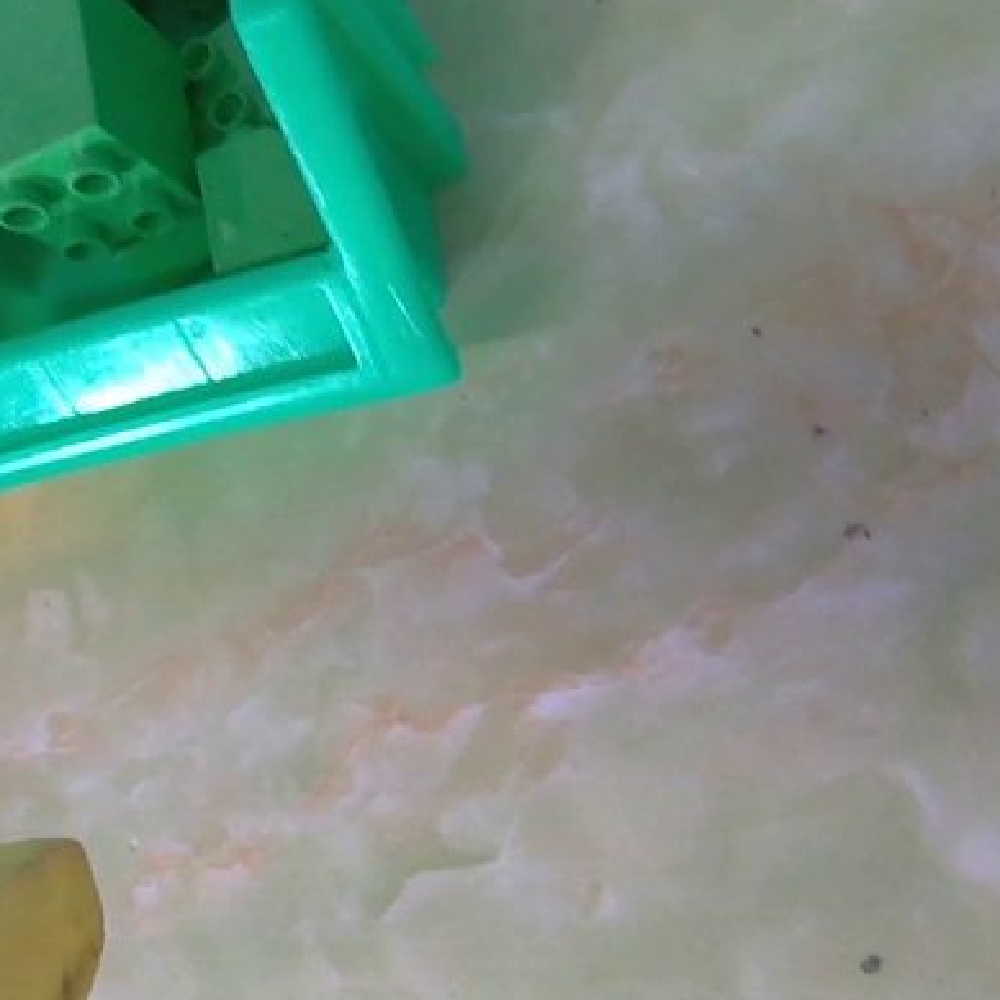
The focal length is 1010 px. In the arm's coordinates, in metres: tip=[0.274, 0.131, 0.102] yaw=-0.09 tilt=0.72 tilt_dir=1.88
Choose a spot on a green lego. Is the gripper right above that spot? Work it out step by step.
Green lego: pixel (68, 134)
Spot straight below the gripper: (727, 791)
Gap right in the image ≈ -0.096 m
Gap up in the image ≈ 0.114 m
Image right, in the arm's axes = (cos(yaw), sin(yaw)) = (cos(-0.09), sin(-0.09)) = (0.996, -0.090)
Image up, in the arm's axes = (-sin(yaw), cos(yaw)) = (0.090, 0.996)
Move = gap right × image right + gap up × image up = -0.096 × (0.996, -0.090) + 0.114 × (0.090, 0.996) = (-0.085, 0.122) m
Goal = tip + move = (0.274, 0.131) + (-0.085, 0.122) = (0.189, 0.253) m
Distance to move = √((-0.085)² + 0.122²) = 0.149 m
Lined up (within 0.02 m)? 0.149 ≥ 0.02, so no
